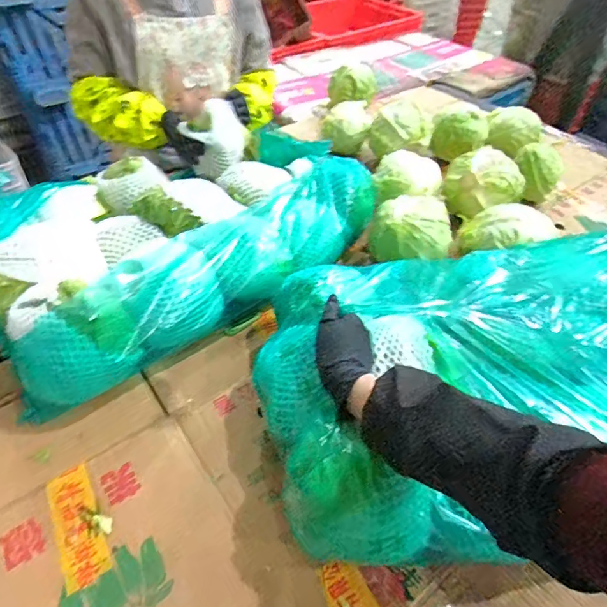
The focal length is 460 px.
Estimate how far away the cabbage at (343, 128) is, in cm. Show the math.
Endpoints: (346, 101), (346, 155)
Actual size ~ 14.3 cm
Size in pixels = 155 - 101 = 54 px
Distance = focal length * actual size / size in pixels = 460 * 14.3 / 54 = 121.8 cm
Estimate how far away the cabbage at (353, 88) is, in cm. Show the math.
Endpoints: (328, 85), (377, 85)
Actual size ~ 14.7 cm
Size in pixels = 377 - 328 = 49 px
Distance = focal length * actual size / size in pixels = 460 * 14.7 / 49 = 138.0 cm
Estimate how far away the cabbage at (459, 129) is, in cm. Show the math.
Endpoints: (451, 105), (451, 161)
Actual size ~ 14.5 cm
Size in pixels = 161 - 105 = 56 px
Distance = focal length * actual size / size in pixels = 460 * 14.5 / 56 = 119.1 cm
